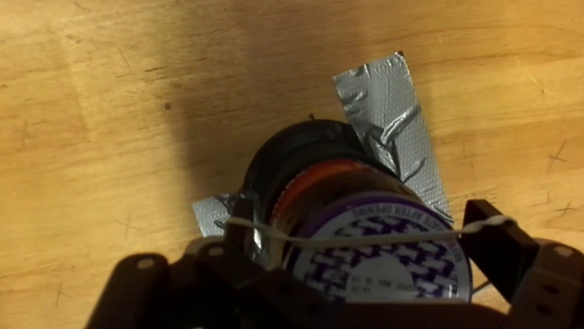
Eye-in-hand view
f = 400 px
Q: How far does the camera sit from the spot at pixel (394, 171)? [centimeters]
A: 26.4 cm
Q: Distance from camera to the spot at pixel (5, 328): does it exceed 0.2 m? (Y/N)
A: Y
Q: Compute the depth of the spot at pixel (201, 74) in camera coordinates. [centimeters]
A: 24.4 cm
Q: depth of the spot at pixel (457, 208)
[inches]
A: 10.8 in
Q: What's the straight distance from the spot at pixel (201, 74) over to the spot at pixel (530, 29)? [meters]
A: 0.210 m
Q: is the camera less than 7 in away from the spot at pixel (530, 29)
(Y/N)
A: N
